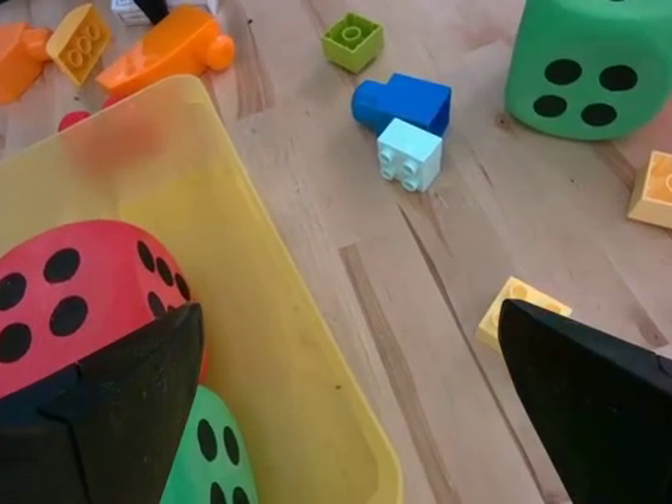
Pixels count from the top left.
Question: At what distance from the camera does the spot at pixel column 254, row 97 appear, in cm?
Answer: 34 cm

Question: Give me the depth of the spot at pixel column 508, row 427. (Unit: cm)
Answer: 22 cm

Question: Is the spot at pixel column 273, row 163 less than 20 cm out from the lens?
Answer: No

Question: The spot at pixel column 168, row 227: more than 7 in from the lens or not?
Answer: Yes

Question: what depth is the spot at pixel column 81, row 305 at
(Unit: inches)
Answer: 7 in

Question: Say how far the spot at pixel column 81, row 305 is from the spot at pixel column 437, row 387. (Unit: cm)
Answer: 17 cm

